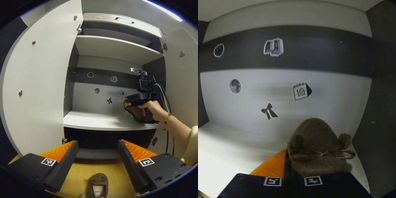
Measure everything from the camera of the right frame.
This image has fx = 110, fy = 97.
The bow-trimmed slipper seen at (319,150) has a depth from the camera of 0.103 meters.
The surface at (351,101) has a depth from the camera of 0.227 meters.
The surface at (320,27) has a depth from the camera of 0.179 meters.
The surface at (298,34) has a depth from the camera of 0.189 meters.
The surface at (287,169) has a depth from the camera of 0.080 meters.
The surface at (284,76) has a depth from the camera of 0.221 meters.
